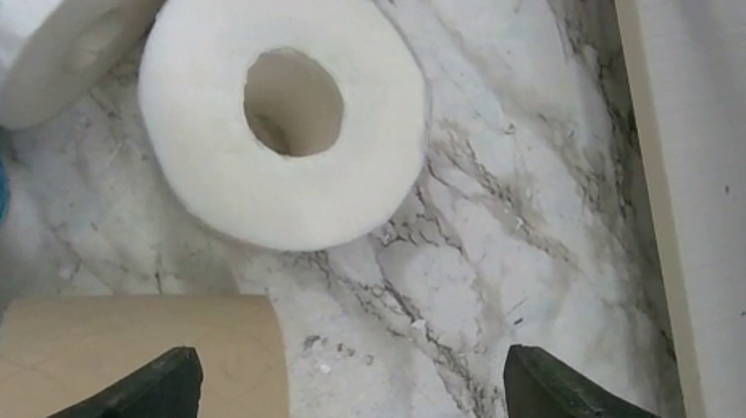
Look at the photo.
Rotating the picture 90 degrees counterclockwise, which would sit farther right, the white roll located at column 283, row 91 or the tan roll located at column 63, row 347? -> the tan roll
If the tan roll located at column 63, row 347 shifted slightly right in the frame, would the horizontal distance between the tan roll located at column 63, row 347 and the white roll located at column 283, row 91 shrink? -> yes
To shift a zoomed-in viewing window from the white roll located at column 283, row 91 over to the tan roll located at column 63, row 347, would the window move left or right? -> left
